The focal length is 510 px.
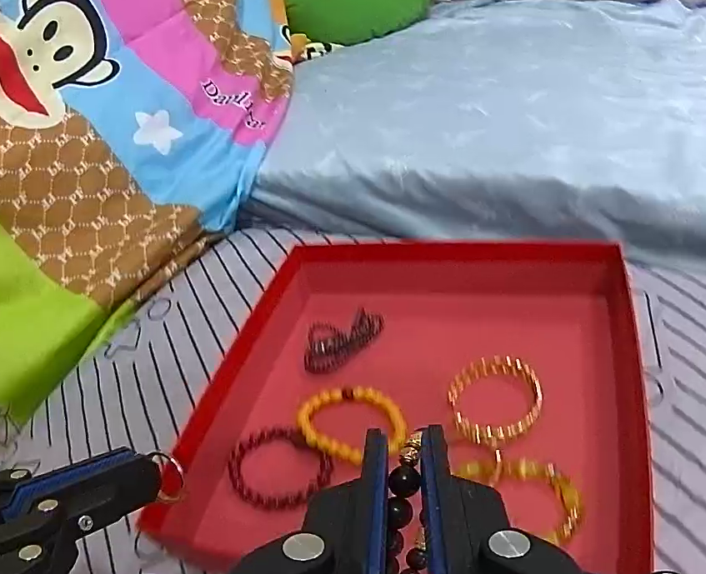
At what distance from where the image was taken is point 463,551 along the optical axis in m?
0.077

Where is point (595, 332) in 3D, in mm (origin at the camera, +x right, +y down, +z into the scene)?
(161, 29, 316)

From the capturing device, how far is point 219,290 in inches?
18.27

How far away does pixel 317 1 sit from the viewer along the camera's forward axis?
0.940 meters

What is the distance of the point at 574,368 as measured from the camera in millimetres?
299

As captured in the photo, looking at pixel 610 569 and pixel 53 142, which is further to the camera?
pixel 53 142

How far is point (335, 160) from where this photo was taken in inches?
20.87

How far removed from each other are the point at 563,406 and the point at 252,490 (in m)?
0.191

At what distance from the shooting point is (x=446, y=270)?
0.366m

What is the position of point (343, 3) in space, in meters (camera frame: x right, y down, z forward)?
(-0.031, -0.584, 0.951)

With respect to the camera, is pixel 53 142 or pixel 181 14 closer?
pixel 53 142

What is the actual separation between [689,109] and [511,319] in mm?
392

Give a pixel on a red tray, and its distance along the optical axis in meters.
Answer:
(639,426), 0.212 meters

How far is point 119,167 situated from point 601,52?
708mm

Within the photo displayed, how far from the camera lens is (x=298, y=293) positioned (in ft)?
1.311

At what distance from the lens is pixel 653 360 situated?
285 millimetres

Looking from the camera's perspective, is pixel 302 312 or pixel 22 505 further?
pixel 302 312

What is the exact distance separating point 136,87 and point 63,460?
0.425m

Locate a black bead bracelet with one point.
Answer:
(402, 509)
